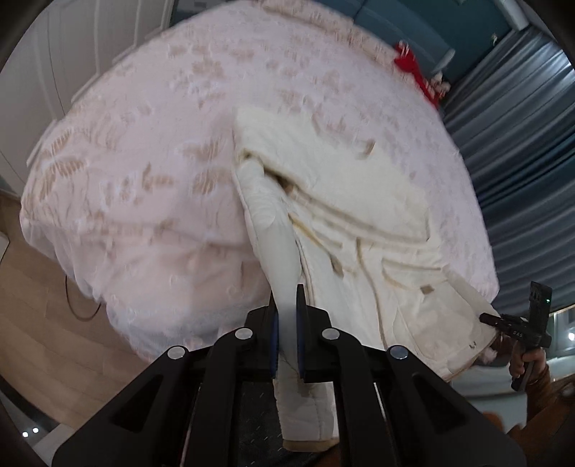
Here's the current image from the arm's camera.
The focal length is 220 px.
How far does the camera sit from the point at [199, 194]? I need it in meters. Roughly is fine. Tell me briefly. From the viewpoint of this photo, the point at [199, 194] is 0.30 m away.
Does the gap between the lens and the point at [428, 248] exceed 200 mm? Yes.
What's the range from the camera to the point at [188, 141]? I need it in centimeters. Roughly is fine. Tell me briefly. The z-distance from the camera to the point at [188, 141] is 32 cm.
